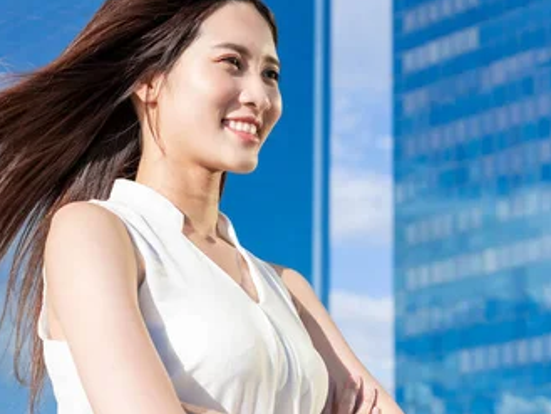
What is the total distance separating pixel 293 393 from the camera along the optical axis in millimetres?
2005

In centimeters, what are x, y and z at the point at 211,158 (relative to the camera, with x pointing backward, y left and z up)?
(-209, 10, 8)

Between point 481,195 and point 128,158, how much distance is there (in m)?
54.4

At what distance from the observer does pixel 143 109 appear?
87.2 inches

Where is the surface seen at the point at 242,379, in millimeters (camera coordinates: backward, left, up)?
(-1912, 48, -248)

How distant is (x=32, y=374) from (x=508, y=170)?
53884mm

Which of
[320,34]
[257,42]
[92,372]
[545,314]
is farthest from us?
[320,34]

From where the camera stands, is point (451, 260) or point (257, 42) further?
point (451, 260)

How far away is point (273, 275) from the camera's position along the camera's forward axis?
2285 mm

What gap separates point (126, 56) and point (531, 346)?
51.1 m

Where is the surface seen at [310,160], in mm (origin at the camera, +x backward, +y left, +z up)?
(-59721, -1581, 2106)

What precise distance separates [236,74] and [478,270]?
2122 inches

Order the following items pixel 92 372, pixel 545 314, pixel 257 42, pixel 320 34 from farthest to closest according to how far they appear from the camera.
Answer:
pixel 320 34
pixel 545 314
pixel 257 42
pixel 92 372

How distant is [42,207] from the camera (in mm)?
2264

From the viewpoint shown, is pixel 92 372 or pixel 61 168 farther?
pixel 61 168

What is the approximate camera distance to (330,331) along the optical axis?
231 centimetres

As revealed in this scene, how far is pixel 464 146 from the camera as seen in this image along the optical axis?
5752 cm

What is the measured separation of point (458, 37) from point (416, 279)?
36.3ft

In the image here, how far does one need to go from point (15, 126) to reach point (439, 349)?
54.4 m

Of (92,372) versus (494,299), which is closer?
(92,372)

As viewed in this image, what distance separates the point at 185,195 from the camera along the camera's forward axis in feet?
7.08

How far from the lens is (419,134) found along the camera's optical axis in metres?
60.3

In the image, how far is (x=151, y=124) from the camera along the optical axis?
2.19 metres
